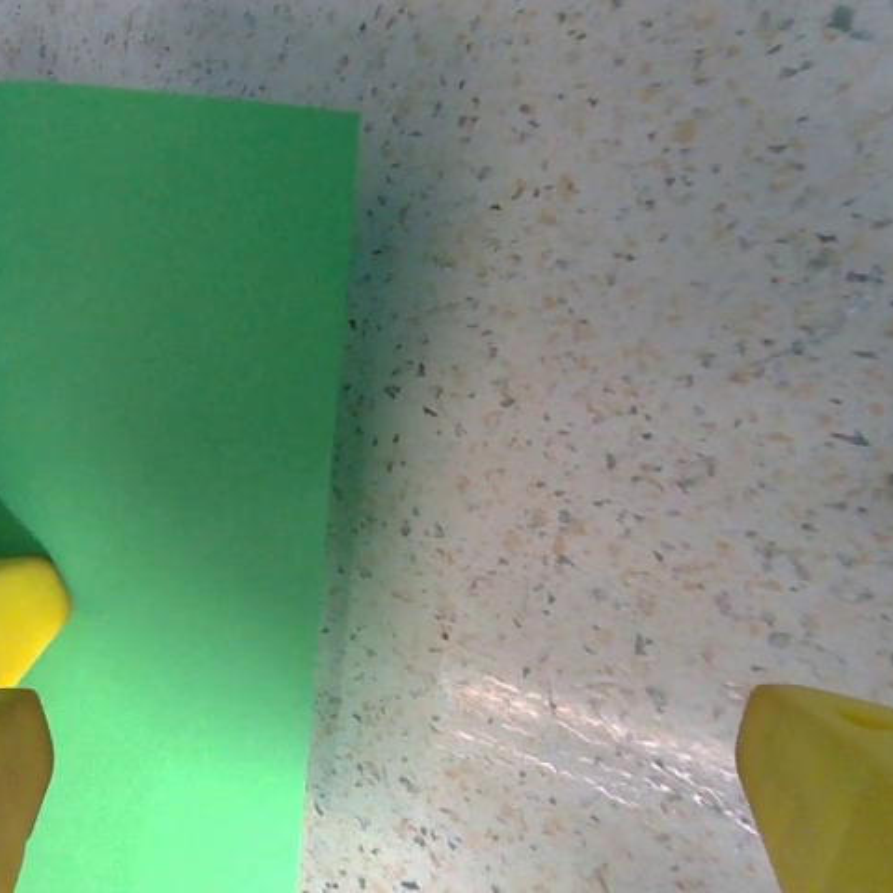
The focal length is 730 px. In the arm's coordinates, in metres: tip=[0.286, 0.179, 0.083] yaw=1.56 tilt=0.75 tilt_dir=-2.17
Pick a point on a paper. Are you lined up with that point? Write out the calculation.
Paper: pixel (155, 447)
Going straight down, the gripper lands at: (609, 599)
Error right in the picture ≈ -0.075 m
Error up in the picture ≈ 0.032 m
Picture right, in the arm's axes = (cos(yaw), sin(yaw)) = (cos(1.56), sin(1.56)) = (0.011, 1.000)
Picture up, in the arm's axes = (-sin(yaw), cos(yaw)) = (-1.000, 0.011)
Move = error right × picture right + error up × picture up = -0.075 × (0.011, 1.000) + 0.032 × (-1.000, 0.011) = (-0.033, -0.075) m
Target = tip + move = (0.286, 0.179) + (-0.033, -0.075) = (0.253, 0.104) m
Distance to move = √((-0.033)² + (-0.075)²) = 0.082 m
Lined up (within 0.02 m)? 0.082 ≥ 0.02, so no
